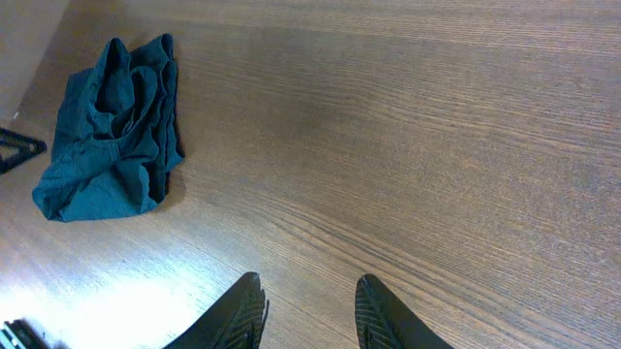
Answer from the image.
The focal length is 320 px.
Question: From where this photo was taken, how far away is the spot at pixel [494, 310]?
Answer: approximately 27.8cm

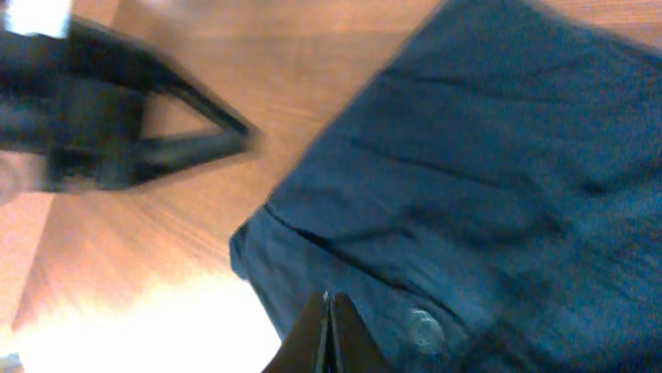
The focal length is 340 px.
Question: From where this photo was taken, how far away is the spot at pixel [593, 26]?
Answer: approximately 20.7cm

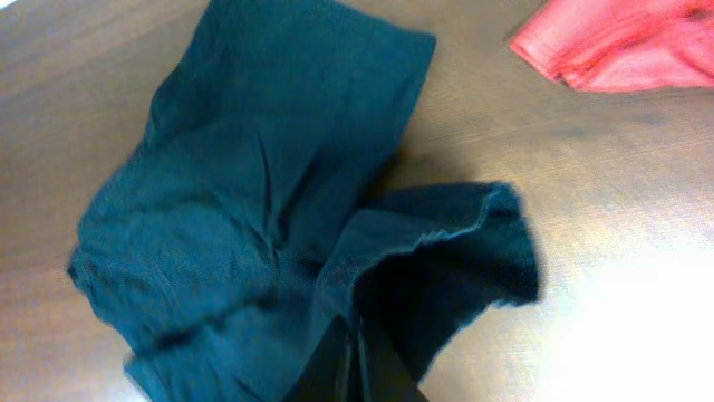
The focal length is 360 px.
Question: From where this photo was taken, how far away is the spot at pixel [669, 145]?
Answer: approximately 29.1cm

